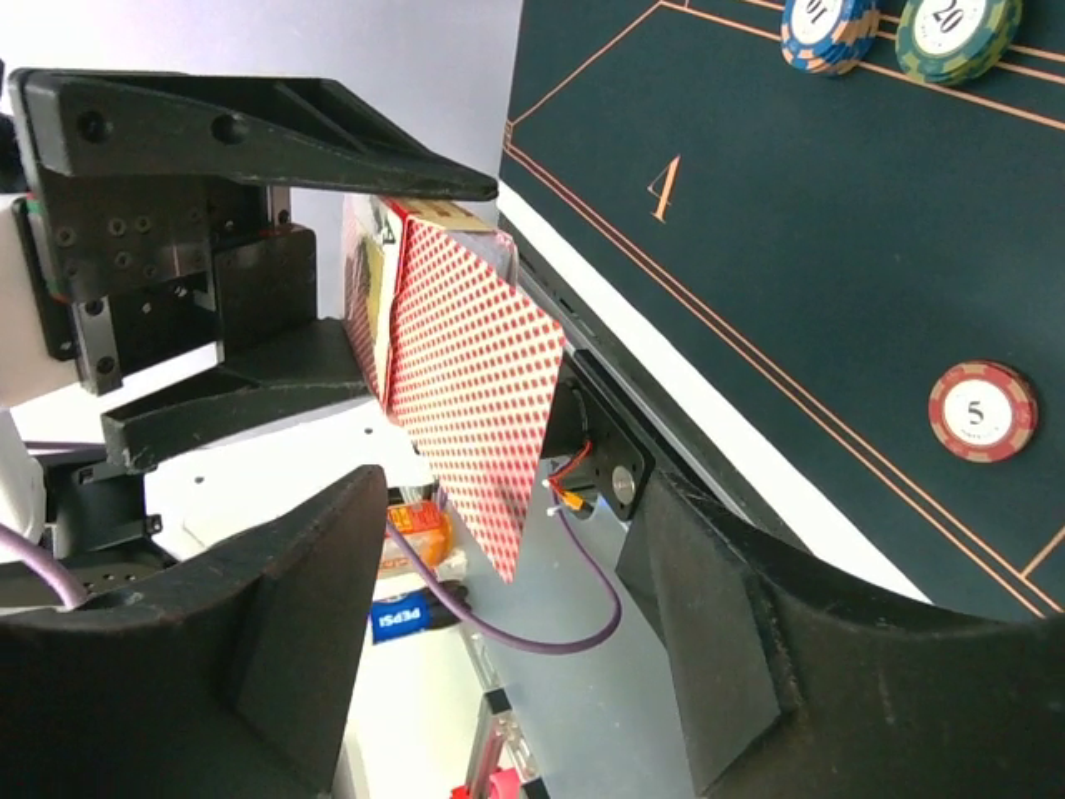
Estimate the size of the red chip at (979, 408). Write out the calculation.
Real span: about 3.9 cm
Edge pixels: (945, 374), (1019, 448)
Span in pixels = sqrt((1019 - 945)^2 + (448 - 374)^2) = 105 px
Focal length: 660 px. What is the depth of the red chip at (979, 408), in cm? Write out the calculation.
Depth = focal length * real span / span in pixels = 660 * 3.9 / 105 = 24.5 cm
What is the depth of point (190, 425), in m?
0.219
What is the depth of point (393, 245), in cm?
19.3
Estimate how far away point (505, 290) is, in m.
0.142
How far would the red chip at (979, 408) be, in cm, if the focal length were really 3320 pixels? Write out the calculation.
Depth = focal length * real span / span in pixels = 3320 * 3.9 / 105 = 123.3 cm
